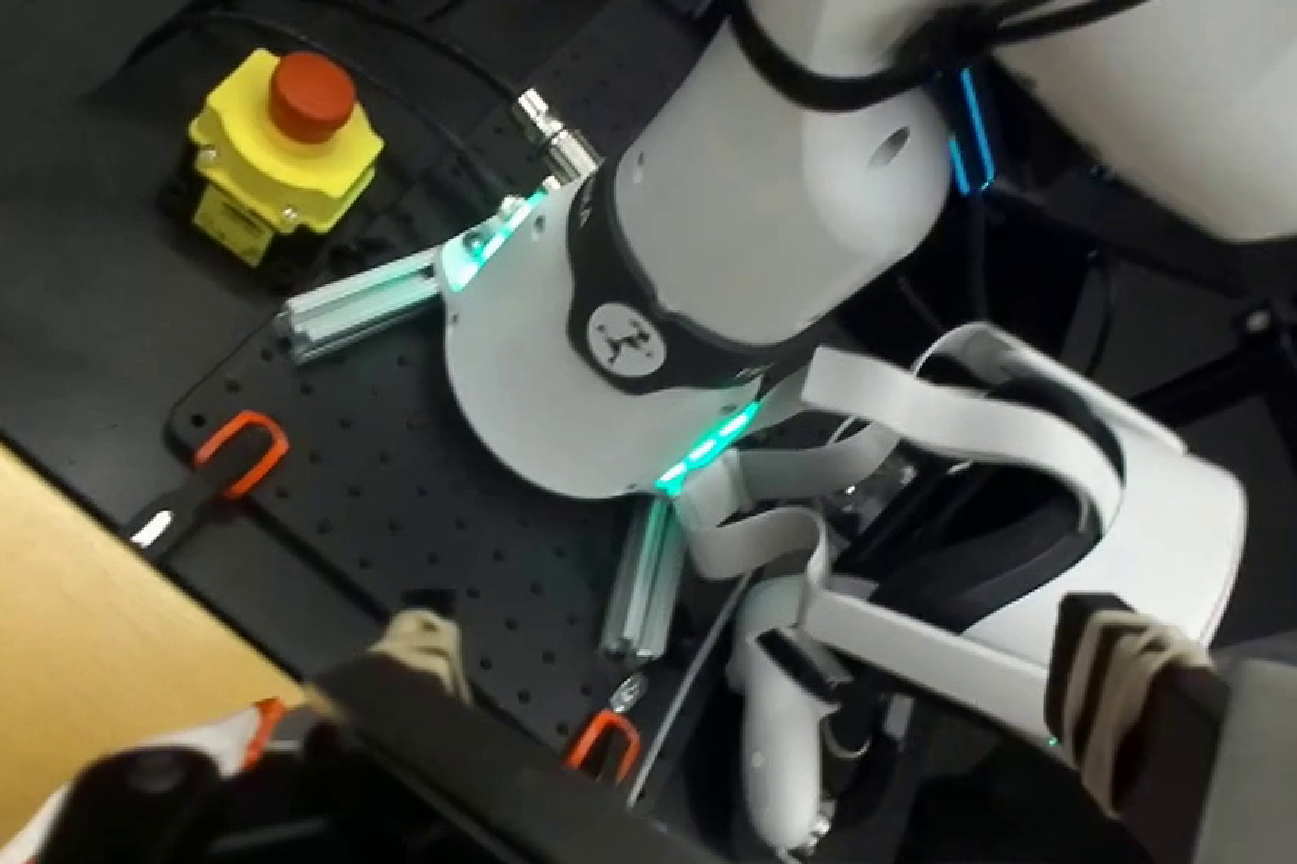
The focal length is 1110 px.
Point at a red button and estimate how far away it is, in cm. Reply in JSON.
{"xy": [314, 96], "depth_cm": 50.0}
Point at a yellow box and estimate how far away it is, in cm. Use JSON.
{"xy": [282, 165], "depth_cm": 50.6}
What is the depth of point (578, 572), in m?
0.556
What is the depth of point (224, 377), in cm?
51.8
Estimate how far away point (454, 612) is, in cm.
51.4
